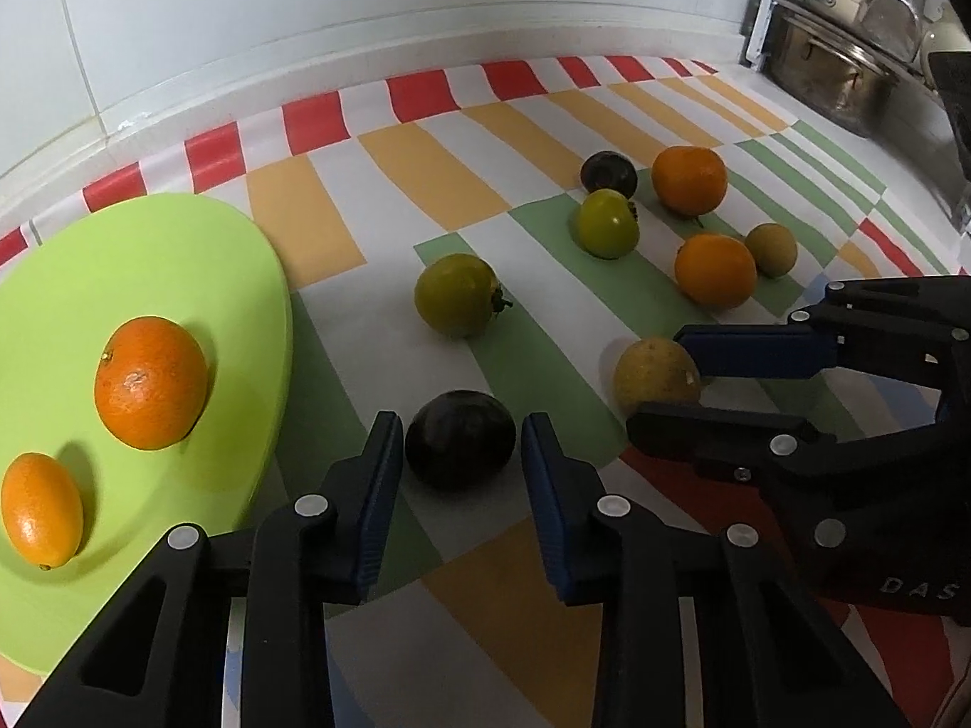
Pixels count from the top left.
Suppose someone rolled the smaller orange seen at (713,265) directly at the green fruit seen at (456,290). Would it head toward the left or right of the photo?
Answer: left
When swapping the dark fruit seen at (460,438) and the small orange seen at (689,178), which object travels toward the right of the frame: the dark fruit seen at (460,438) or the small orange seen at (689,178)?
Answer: the dark fruit
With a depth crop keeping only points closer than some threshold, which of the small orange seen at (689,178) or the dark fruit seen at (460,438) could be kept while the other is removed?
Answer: the dark fruit
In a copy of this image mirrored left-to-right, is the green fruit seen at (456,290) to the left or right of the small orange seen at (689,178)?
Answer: right
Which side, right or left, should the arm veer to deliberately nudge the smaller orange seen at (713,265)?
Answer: right
